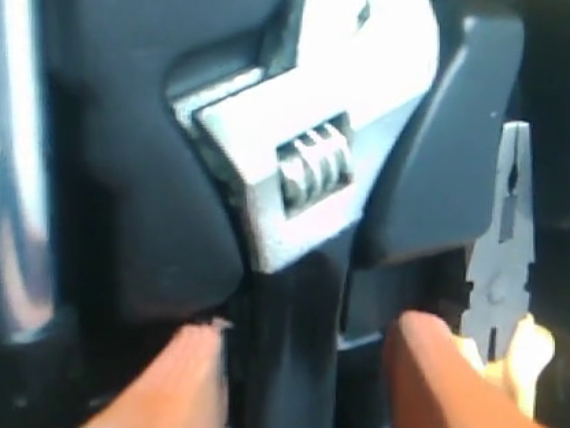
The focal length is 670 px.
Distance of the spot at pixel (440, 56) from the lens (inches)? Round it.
5 inches.
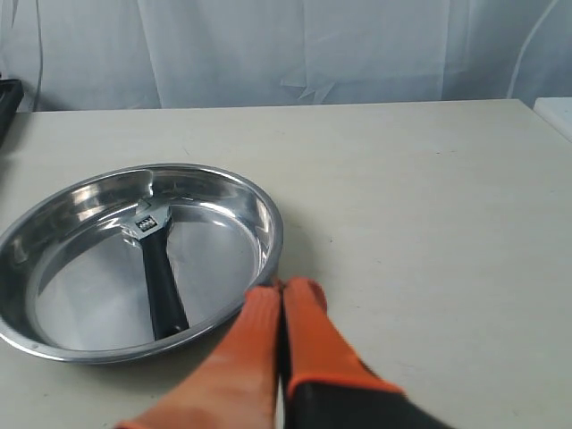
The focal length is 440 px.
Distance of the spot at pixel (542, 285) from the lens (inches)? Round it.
14 inches.
